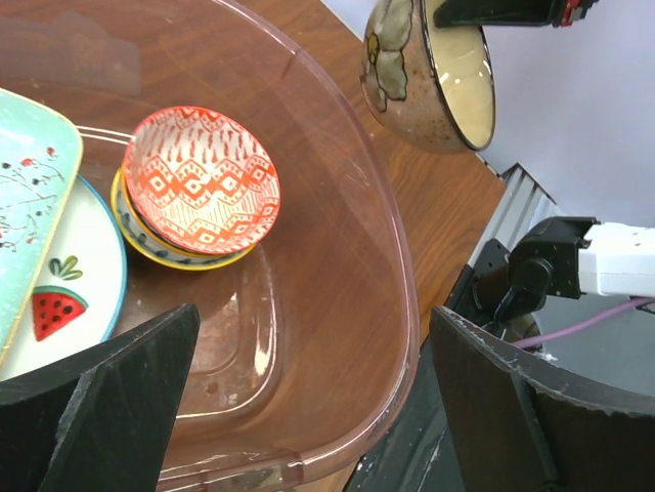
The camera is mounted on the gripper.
TCP approach offset of the white plate located at x=83, y=279	8.8 cm
the red-patterned small bowl located at x=201, y=178 side relative to gripper (left/right)	left
TCP advance needed to reach the red-patterned small bowl located at x=201, y=178	19.2 cm
the white plate located at x=83, y=279 left/right of gripper	left
